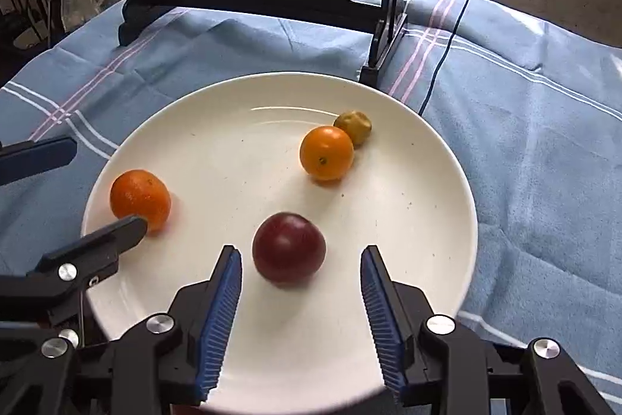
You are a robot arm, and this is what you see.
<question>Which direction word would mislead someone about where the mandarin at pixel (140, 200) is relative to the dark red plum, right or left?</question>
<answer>right</answer>
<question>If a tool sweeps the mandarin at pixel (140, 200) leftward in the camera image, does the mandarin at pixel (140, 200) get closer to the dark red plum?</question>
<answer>no</answer>
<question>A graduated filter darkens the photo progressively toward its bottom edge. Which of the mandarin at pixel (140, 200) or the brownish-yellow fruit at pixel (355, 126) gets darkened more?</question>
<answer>the mandarin</answer>
